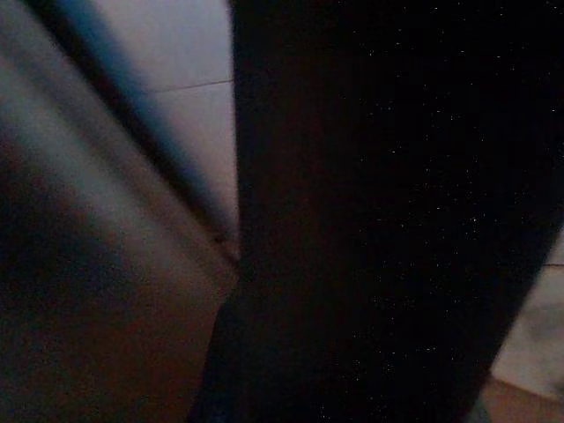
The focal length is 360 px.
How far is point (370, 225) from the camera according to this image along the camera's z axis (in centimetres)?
5.6

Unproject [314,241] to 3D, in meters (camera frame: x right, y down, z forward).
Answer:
(0.005, 0.005, 0.057)

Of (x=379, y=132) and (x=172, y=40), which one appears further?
(x=172, y=40)

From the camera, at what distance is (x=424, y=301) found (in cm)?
6.0

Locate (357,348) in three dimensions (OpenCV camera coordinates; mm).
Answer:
(13, 24, 63)

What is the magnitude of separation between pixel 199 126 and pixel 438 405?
628mm

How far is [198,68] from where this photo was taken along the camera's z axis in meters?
0.526

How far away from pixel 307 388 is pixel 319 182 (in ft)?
0.125

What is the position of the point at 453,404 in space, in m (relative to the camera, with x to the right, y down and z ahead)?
(0.031, 0.036, 0.065)

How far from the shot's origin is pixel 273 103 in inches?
2.04

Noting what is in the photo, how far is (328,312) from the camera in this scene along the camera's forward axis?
0.198 feet

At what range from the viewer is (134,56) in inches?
23.37

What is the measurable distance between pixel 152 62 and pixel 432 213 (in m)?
0.618

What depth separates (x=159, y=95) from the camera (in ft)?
2.086

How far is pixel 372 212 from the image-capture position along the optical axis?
5.6 centimetres

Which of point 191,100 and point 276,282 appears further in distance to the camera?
point 191,100

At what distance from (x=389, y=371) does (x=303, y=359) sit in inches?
0.62

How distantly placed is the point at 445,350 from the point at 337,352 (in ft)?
0.063

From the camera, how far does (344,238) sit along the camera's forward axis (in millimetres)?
57

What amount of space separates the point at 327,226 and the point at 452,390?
0.039 m

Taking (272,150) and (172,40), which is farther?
(172,40)
